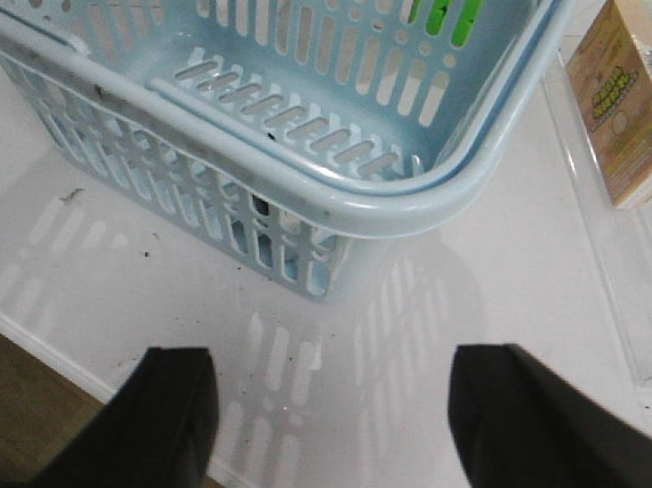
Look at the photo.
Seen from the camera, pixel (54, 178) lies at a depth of 41.7 cm.
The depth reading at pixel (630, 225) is 45.0 cm.
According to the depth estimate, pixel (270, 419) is 35.6 cm from the camera.
